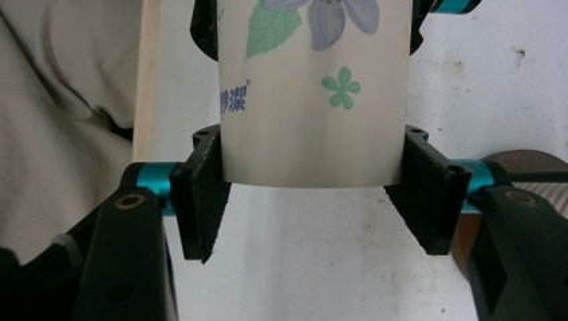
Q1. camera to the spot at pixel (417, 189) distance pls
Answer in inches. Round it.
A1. 3 in

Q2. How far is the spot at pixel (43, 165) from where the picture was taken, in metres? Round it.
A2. 0.28 m

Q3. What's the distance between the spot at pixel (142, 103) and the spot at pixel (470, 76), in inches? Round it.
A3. 9 in

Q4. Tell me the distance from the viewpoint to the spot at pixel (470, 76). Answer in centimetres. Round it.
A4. 21 cm

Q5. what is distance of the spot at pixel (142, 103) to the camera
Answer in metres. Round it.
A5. 0.19 m

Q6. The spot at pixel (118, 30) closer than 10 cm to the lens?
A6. No

